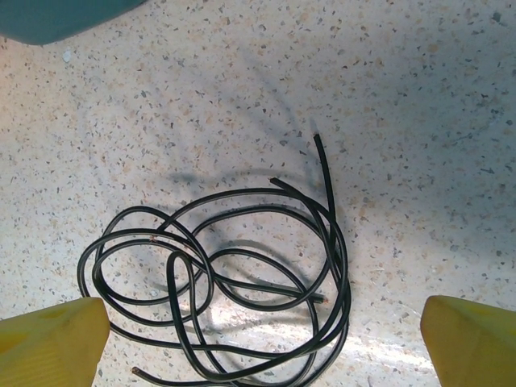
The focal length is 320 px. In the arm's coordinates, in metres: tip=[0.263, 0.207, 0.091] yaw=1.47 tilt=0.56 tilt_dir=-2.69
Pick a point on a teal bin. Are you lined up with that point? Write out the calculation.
Teal bin: pixel (31, 22)
Where the gripper would land: (310, 263)
Offset right in the image ≈ -0.154 m
Offset up in the image ≈ 0.137 m
Image right, in the arm's axes = (cos(yaw), sin(yaw)) = (cos(1.47), sin(1.47)) = (0.101, 0.995)
Image up, in the arm's axes = (-sin(yaw), cos(yaw)) = (-0.995, 0.101)
Move = offset right * image right + offset up * image up = -0.154 * (0.101, 0.995) + 0.137 * (-0.995, 0.101) = (-0.152, -0.139) m
Target = tip + move = (0.263, 0.207) + (-0.152, -0.139) = (0.111, 0.068) m
Distance to move = sqrt((-0.152)^2 + (-0.139)^2) = 0.206 m
Lined up (within 0.02 m)? 0.206 >= 0.02, so no
